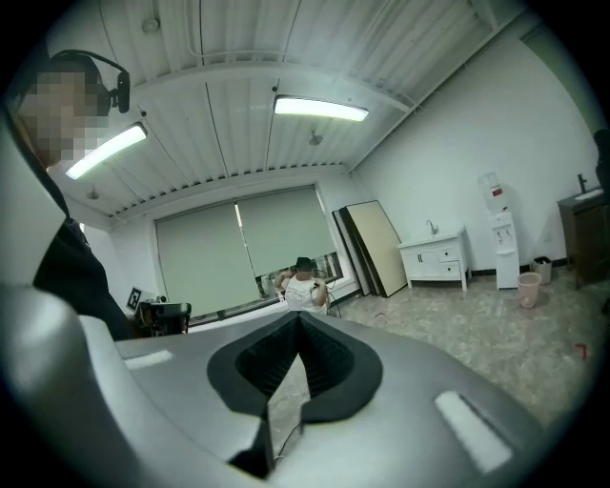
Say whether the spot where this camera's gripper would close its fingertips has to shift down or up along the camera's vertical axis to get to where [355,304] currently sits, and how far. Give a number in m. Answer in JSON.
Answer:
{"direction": "down", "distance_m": 1.111}

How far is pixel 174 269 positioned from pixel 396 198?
4.51 metres

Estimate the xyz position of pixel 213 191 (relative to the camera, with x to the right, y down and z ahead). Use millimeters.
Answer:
(-1628, -923, 2330)

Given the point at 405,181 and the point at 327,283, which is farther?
the point at 327,283

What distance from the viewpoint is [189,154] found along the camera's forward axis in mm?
1545

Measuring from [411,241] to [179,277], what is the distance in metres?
4.19

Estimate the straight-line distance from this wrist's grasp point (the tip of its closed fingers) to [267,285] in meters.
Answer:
2.69

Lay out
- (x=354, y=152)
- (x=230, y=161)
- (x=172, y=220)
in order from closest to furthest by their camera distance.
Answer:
(x=230, y=161) < (x=172, y=220) < (x=354, y=152)

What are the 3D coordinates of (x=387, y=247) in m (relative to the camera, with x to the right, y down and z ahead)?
(1.644, 0.119, 2.508)

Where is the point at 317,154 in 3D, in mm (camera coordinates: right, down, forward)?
(330, -1739, 2632)

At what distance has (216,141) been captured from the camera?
156.3 centimetres

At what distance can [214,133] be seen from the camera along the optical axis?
56.23 inches

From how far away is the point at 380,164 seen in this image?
2560 mm

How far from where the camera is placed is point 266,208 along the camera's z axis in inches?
111.88

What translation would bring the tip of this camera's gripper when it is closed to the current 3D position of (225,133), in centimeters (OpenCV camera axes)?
(-99.2, -146.4, 139.3)

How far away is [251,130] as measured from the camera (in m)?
1.61

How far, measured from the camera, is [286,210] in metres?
2.95

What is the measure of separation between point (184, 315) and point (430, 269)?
2.68 metres

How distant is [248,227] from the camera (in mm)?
2683

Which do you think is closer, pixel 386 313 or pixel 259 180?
pixel 386 313

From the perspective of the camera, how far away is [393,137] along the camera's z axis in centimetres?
208.1

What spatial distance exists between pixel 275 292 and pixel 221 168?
244.1 centimetres

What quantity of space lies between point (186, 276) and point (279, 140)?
9.556 feet

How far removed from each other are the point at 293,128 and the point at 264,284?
267.2 cm

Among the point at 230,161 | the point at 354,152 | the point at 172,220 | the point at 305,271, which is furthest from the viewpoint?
the point at 354,152

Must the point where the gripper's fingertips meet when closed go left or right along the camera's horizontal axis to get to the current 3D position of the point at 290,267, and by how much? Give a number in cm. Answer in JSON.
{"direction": "left", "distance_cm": 21.3}

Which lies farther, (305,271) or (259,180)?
(259,180)
